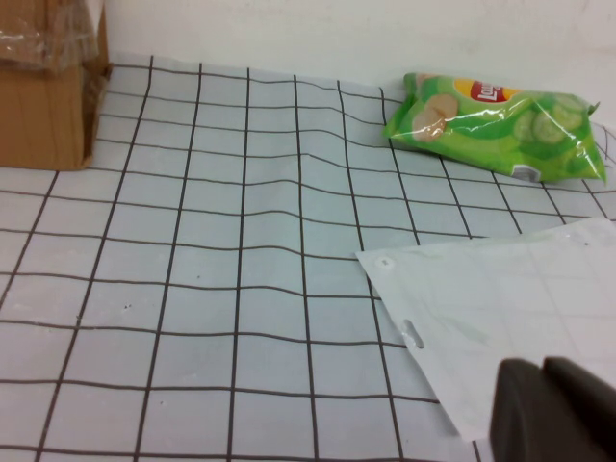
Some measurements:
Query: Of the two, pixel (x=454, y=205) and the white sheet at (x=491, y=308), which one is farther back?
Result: Pixel (x=454, y=205).
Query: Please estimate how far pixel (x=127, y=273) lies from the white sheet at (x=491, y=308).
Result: Estimated: 0.265m.
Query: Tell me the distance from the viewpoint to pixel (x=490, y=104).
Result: 0.552m from the camera.
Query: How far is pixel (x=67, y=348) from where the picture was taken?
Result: About 0.350m from the camera.
